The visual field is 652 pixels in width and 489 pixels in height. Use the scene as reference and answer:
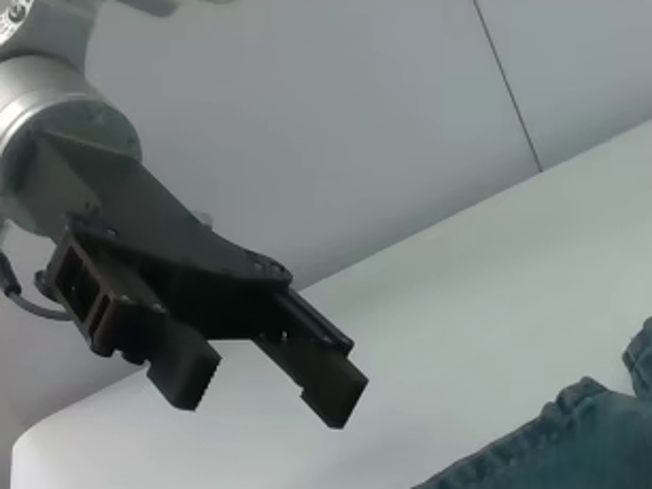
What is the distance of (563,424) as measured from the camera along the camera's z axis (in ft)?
1.728

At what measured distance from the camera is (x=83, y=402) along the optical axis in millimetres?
830

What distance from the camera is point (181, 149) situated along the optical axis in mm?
820

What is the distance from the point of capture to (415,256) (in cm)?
81.7

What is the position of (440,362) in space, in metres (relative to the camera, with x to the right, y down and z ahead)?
(0.058, 0.060, 0.650)

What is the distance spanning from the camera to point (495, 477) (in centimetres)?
52.1

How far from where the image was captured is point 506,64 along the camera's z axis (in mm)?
849

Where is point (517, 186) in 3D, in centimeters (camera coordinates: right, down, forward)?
(12.9, -4.0, 86.2)

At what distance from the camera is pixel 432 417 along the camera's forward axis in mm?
599

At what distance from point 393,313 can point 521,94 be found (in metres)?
0.205

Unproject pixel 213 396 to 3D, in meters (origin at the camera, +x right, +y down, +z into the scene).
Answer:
(-0.065, 0.088, 0.745)

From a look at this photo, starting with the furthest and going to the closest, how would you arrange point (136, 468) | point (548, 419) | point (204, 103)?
1. point (204, 103)
2. point (136, 468)
3. point (548, 419)

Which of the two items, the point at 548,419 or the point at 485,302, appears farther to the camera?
the point at 485,302

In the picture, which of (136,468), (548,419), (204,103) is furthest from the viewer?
(204,103)

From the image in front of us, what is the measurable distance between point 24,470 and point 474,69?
379mm

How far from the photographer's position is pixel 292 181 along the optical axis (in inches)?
33.11

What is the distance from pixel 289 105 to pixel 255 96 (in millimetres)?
23

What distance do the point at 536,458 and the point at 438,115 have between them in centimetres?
37.2

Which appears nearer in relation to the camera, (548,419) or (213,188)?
(548,419)

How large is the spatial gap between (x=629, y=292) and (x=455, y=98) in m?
0.257

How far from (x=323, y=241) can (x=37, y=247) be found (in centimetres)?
18.3

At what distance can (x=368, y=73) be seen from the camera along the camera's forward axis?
0.832 meters

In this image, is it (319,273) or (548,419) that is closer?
(548,419)
